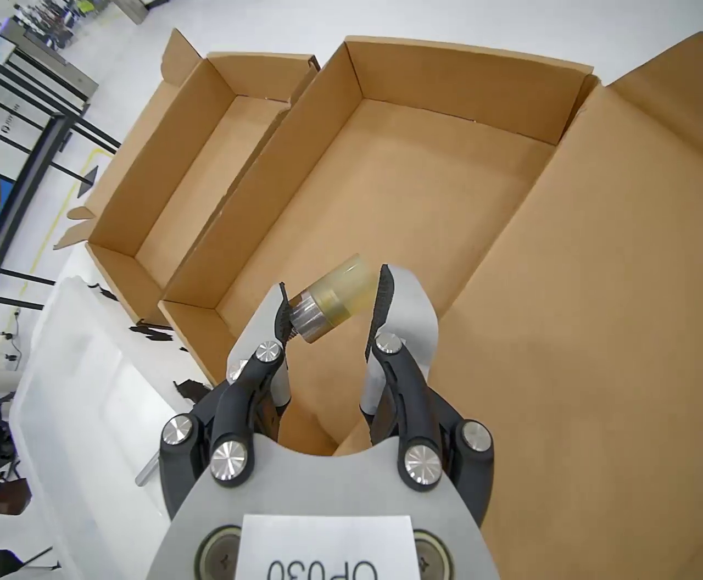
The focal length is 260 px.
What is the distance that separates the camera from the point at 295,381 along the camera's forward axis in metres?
0.247

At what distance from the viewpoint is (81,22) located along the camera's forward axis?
118.69 inches

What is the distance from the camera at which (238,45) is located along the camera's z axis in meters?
1.819

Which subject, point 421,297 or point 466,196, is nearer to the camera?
point 421,297

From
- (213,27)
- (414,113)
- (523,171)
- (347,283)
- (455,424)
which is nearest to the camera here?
(455,424)

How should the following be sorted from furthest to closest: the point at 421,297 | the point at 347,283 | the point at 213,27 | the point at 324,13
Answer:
1. the point at 213,27
2. the point at 324,13
3. the point at 347,283
4. the point at 421,297

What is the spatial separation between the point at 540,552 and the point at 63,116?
161.0 cm

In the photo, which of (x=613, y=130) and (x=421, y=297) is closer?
(x=421, y=297)

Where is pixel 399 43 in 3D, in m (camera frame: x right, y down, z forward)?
(0.051, -0.205, 0.217)

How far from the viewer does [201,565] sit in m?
0.044

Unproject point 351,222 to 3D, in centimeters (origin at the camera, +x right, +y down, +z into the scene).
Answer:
(1.0, -5.8, 26.5)

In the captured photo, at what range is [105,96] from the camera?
2733mm

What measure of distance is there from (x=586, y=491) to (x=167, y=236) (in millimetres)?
504

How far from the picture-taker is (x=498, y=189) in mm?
216

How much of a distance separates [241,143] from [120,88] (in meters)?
3.610

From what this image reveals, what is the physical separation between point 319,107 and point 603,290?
0.912ft

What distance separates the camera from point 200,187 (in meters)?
0.389

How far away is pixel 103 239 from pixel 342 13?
6.130ft

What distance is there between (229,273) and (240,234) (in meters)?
0.047

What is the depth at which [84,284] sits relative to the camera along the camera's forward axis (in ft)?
0.928

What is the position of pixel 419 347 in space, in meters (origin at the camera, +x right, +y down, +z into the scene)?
(0.028, 0.024, 0.092)

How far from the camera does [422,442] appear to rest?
0.204 feet

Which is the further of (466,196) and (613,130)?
(466,196)
